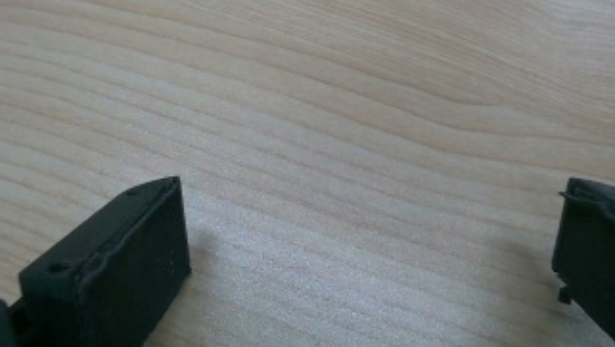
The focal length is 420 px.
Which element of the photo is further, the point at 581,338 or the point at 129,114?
the point at 129,114

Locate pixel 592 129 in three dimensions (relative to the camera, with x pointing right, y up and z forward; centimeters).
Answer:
(8.4, 1.3, 11.7)

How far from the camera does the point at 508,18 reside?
0.455 ft

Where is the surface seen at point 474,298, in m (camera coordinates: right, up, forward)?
(0.039, -0.029, 0.095)

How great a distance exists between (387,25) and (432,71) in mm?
23

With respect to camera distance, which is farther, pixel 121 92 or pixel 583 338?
pixel 121 92

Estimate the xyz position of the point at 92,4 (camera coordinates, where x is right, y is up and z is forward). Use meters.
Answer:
(-0.071, 0.056, 0.142)

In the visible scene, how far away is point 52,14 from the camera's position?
14.0cm

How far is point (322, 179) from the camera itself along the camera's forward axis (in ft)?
0.362

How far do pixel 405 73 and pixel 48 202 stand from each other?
0.104m

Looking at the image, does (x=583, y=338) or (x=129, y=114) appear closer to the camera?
(x=583, y=338)

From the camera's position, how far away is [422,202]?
0.107 m

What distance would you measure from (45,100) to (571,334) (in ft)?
0.494

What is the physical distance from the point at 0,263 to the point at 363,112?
0.320 ft

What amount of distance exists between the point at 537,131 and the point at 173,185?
0.100 meters

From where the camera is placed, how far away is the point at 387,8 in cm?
14.1

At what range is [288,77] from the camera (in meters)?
0.127

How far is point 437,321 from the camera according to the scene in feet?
0.306

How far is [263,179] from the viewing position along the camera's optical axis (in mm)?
111

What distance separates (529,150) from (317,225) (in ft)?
0.211

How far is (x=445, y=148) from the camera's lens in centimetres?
11.4
